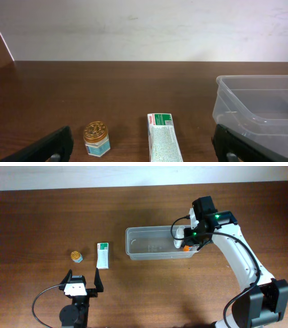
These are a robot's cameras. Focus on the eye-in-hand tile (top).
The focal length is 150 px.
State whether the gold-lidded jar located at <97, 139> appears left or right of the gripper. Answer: left
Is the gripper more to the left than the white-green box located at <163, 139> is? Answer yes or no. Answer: yes
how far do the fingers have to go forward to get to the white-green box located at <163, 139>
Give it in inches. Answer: 4.4 inches
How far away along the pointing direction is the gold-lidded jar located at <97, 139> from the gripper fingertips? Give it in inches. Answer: 3.9 inches
